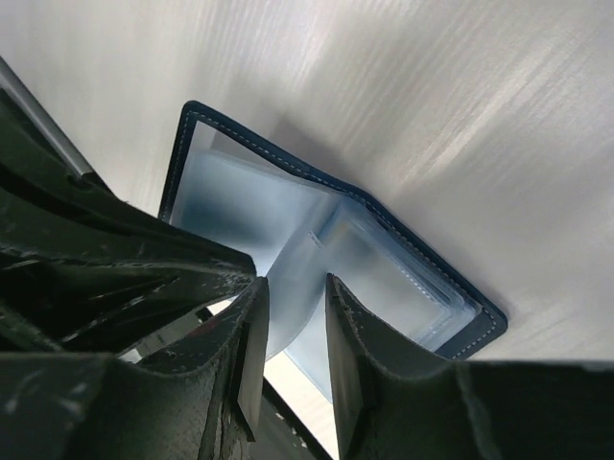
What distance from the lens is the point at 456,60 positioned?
123 millimetres

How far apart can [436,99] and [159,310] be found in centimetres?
14.0

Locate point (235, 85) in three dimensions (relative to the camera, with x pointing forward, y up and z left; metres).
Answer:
(0.185, 0.073, 0.035)

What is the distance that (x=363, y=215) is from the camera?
15.7cm

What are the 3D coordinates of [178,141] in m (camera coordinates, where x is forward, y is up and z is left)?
(0.161, 0.040, 0.055)

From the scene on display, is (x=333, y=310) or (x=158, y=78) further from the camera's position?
(x=158, y=78)

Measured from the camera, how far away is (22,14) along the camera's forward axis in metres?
0.295

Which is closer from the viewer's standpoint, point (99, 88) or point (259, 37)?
point (259, 37)

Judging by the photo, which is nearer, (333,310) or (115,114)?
(333,310)

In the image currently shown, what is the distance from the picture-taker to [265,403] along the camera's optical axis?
25.7 centimetres

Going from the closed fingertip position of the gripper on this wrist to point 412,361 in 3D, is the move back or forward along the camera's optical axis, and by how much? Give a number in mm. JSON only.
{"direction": "back", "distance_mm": 78}

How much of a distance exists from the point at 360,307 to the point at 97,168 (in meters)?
0.275

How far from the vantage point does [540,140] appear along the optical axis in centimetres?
11.6

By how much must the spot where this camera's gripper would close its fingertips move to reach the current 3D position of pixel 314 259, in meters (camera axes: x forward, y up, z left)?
(0.014, 0.009, -0.007)

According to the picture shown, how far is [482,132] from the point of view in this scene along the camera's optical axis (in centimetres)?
12.5

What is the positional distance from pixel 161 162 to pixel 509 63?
0.203 meters

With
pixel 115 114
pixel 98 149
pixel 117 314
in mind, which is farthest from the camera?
pixel 98 149

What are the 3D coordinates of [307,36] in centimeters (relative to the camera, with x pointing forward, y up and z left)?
(15.3, 8.1, 0.0)

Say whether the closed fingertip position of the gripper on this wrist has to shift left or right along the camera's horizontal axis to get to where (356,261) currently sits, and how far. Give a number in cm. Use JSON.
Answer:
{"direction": "right", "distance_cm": 2.5}

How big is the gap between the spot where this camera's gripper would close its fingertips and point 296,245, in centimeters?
2.0

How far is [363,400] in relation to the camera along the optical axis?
6.4 cm

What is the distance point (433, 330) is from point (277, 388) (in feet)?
0.432

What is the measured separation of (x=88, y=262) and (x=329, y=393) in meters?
0.150

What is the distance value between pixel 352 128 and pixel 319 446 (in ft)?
0.650

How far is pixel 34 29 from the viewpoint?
0.291 meters

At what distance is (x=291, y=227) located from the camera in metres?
0.166

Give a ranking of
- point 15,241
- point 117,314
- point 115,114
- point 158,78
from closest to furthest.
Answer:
point 15,241 → point 117,314 → point 158,78 → point 115,114
